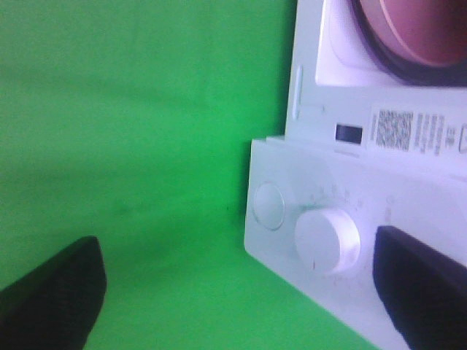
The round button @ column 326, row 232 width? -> around 38 mm
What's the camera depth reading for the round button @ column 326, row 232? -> around 204 mm
